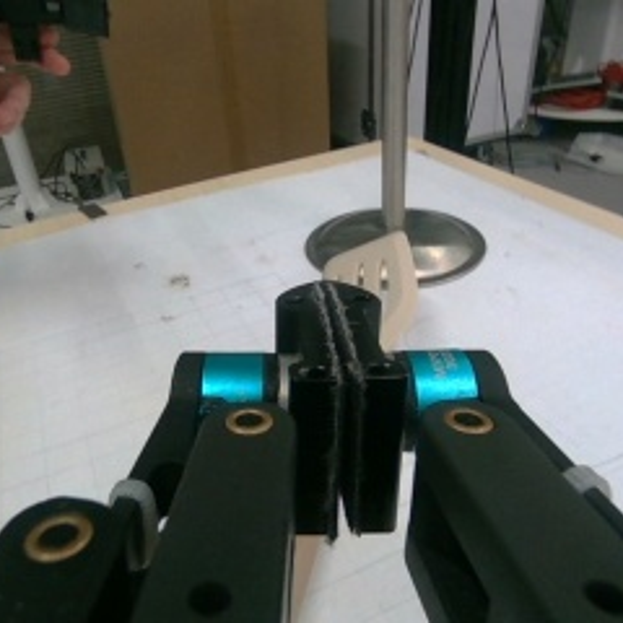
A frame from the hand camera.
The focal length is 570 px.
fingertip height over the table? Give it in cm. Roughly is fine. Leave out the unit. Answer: 15
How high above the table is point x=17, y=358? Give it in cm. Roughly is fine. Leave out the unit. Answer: 0
